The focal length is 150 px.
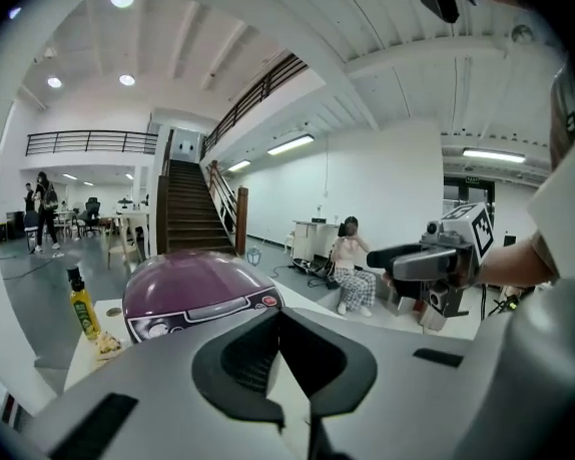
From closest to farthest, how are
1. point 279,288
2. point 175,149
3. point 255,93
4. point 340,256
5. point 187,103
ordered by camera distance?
point 279,288
point 340,256
point 255,93
point 187,103
point 175,149

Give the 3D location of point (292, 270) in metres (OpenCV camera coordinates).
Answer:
(0.076, 0.642, 2.371)

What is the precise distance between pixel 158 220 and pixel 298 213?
2731 millimetres

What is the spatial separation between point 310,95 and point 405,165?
171.9 centimetres

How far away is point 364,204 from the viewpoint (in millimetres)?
2462

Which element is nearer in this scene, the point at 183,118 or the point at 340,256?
the point at 340,256

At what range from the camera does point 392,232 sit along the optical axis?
2.16 meters

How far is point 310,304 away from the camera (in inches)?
23.70

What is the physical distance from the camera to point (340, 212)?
109.19 inches

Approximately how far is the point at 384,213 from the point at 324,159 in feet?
5.26

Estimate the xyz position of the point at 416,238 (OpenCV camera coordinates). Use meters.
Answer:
(1.922, 0.108, 1.908)

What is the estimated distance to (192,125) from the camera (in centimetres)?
532.2

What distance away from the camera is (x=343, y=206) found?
8.968 ft

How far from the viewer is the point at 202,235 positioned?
9.071ft

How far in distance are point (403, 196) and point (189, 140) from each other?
28.306ft

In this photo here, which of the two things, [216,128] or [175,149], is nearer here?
[216,128]

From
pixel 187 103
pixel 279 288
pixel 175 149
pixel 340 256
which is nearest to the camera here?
pixel 279 288

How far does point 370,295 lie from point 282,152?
12.150 feet

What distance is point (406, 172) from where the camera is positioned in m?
1.95

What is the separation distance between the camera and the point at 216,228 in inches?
122.21

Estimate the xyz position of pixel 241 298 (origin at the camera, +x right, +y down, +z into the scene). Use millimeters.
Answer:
(-67, 103, 209)

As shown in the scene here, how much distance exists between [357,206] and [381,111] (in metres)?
1.66
